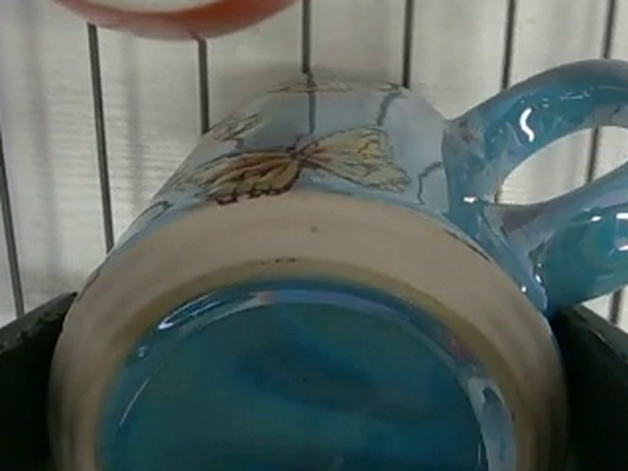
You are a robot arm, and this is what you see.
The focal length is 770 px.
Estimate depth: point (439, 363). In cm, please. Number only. 10.5
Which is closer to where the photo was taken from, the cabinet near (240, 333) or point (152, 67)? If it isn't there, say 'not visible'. not visible
